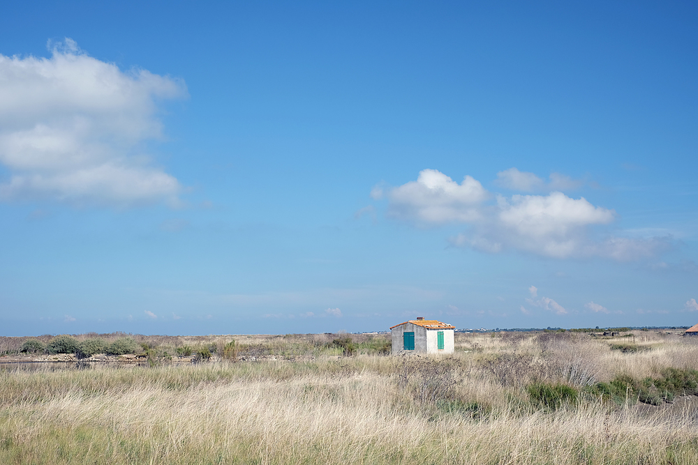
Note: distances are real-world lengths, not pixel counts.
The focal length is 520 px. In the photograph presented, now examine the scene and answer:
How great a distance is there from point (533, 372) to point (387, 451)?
1046 centimetres

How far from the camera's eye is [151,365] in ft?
71.9

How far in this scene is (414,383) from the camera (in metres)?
14.2

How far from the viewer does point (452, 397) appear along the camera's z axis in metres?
13.3

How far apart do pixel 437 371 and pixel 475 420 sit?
385cm

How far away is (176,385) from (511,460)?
37.2 feet

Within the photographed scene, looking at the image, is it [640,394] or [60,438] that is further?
[640,394]

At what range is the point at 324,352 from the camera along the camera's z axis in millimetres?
30281

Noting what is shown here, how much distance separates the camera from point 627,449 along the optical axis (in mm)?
7371

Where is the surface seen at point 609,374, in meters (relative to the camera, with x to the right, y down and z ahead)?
(9.39, 5.14, 18.86)

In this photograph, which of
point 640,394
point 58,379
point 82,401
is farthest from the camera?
point 640,394

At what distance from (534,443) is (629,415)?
3.12 meters

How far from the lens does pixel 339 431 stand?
25.8 ft

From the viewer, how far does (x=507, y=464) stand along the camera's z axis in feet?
21.5

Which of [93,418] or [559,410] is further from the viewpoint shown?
[559,410]

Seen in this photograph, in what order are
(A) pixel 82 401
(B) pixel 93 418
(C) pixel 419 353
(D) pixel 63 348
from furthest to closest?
(D) pixel 63 348 → (C) pixel 419 353 → (A) pixel 82 401 → (B) pixel 93 418

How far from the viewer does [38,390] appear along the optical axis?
1311cm

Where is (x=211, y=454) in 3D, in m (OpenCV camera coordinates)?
(-1.80, 2.90, 6.82)

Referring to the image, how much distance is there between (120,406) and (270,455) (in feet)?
15.0

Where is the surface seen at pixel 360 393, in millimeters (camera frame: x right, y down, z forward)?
(289, 4043, 13094)

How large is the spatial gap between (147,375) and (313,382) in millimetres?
5281

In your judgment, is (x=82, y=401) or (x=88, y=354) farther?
(x=88, y=354)

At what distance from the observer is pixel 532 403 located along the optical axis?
43.0 ft
